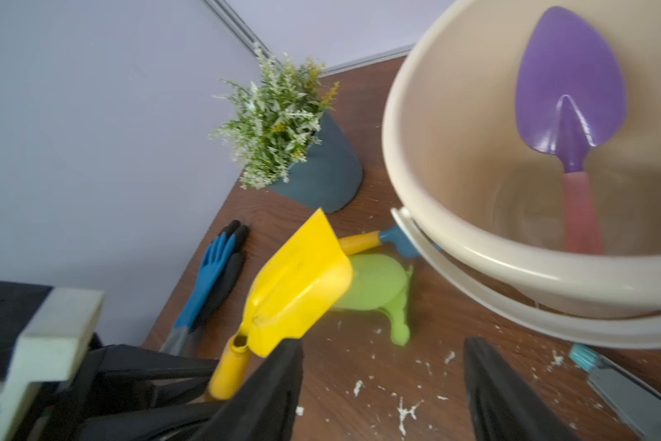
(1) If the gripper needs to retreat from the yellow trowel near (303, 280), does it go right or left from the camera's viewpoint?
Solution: right
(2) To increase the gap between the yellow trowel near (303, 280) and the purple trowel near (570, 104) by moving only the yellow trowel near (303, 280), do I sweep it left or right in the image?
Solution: left
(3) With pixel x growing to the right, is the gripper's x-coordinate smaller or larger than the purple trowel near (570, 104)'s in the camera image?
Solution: smaller
